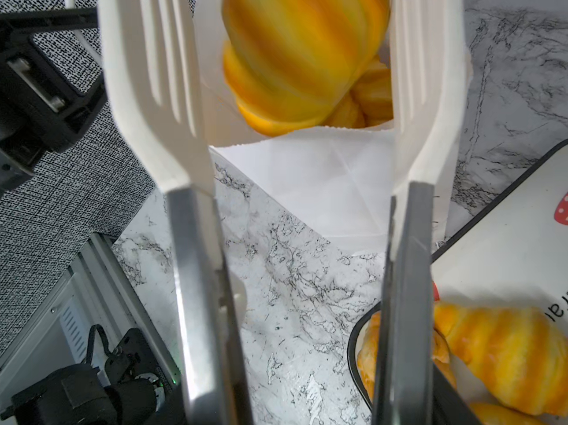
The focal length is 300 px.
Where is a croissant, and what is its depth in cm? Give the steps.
Position in the image: (536, 372)
Opposite edges: (493, 395), (556, 327)
Apparent size = sqrt((556 - 493)^2 + (395 - 327)^2) = 93 px
Physical size ≈ 7.6 cm
Distance = focal length * physical size / apparent size = 300 * 7.6 / 93 = 24.5 cm
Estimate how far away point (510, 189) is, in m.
0.319
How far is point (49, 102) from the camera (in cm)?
15.3
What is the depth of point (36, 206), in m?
0.482
